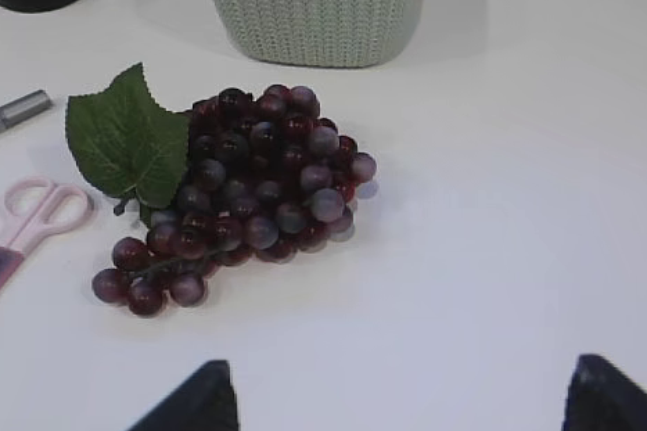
Operator: For the pink scissors located at (25,229) to stay on its side of the gripper but get farther away, must it move right or left in the camera's view?
Robot: left
Operator: Which side of the image, left or right, is nearer to the pink scissors located at (25,229)?
Robot: left
